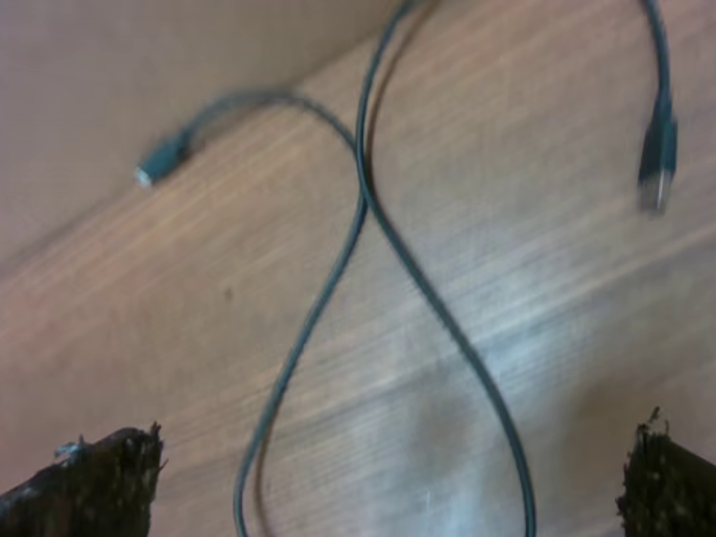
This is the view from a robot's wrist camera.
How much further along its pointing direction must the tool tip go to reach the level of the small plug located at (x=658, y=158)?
About 13.7 cm
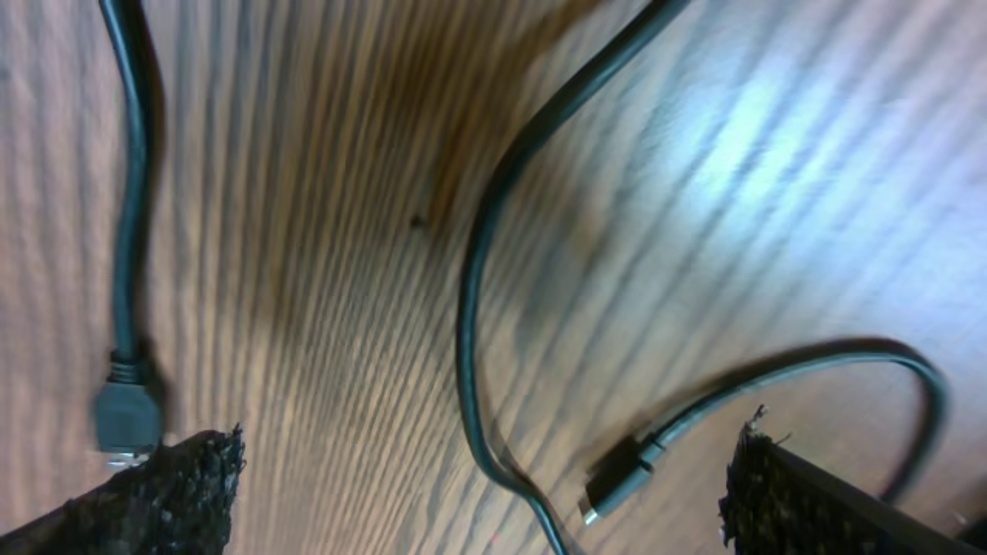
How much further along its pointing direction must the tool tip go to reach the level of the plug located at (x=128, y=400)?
About 3.6 cm
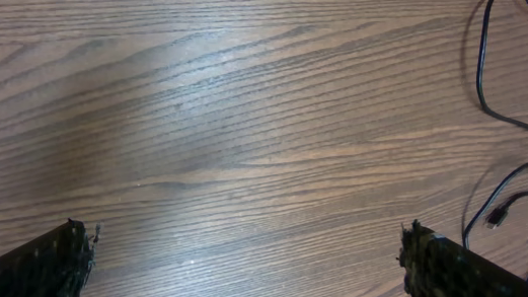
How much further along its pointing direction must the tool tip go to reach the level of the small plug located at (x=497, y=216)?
About 24.1 cm
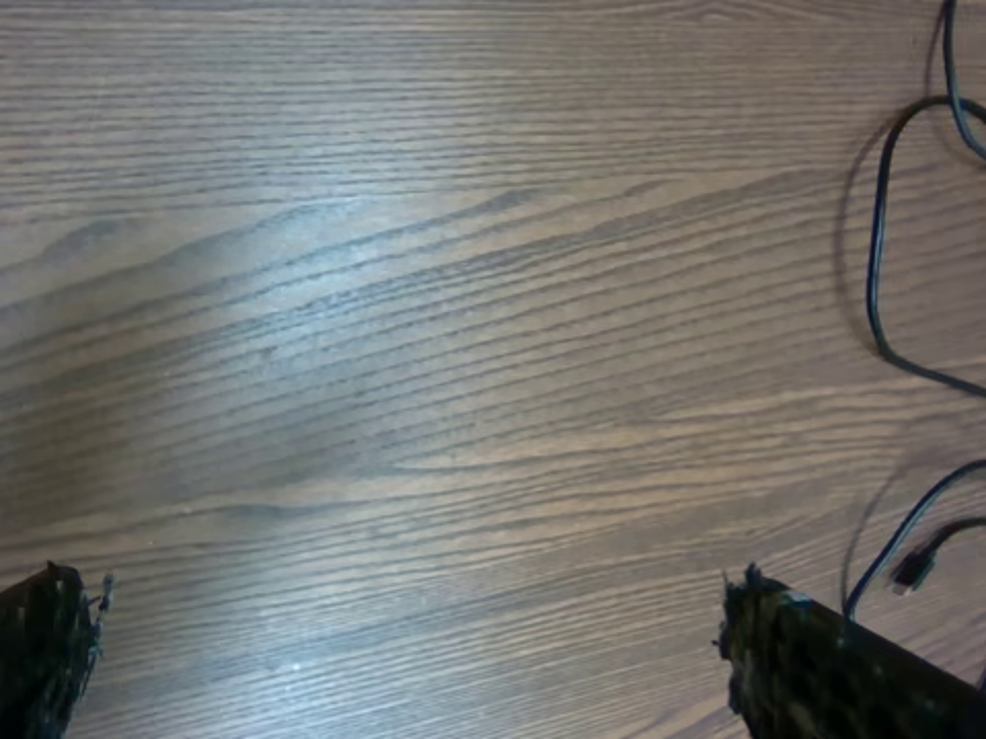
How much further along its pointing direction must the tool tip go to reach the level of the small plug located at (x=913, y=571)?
About 23.9 cm
